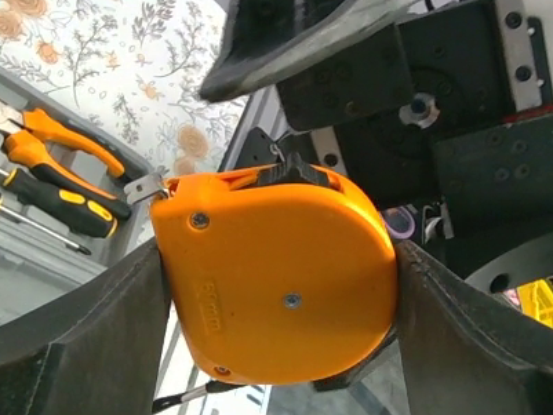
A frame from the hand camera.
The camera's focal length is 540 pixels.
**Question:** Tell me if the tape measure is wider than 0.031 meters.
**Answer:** Yes.

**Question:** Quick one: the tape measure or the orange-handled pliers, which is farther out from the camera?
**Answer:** The orange-handled pliers is the farther one.

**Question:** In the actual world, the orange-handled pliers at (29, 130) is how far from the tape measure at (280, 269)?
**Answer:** It's about 0.336 meters.

